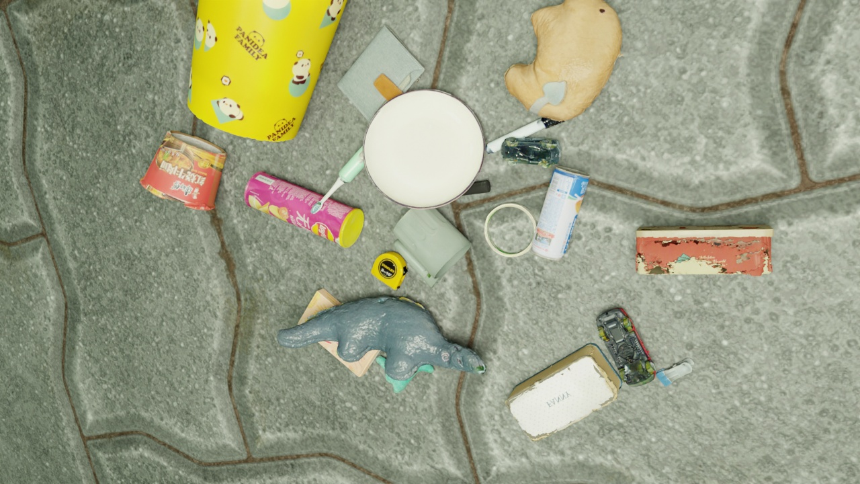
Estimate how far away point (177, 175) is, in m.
1.087
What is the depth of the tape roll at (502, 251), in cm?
97.7
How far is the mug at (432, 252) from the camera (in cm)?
101.0
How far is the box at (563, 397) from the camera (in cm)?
96.6
